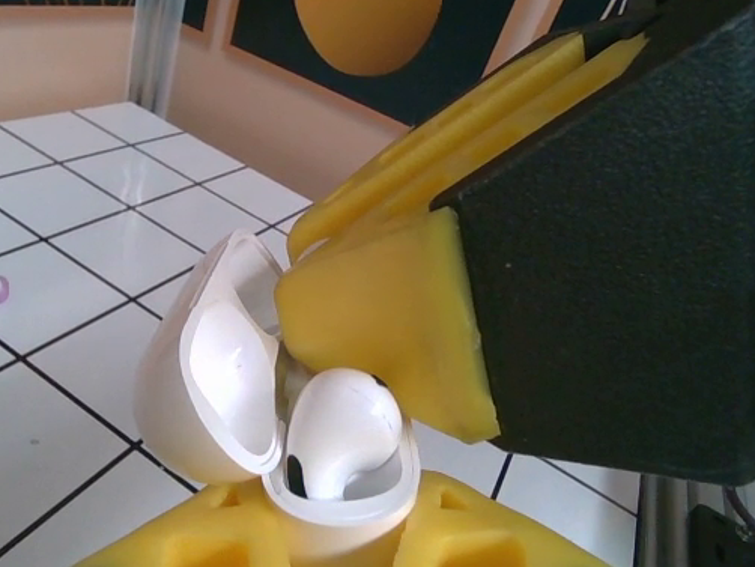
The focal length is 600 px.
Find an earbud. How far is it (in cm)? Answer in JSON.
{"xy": [346, 417], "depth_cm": 7.6}
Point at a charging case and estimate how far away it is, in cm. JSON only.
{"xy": [209, 417], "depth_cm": 6.9}
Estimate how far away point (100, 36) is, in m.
0.710
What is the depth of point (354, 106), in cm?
69.6
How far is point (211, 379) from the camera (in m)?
0.075
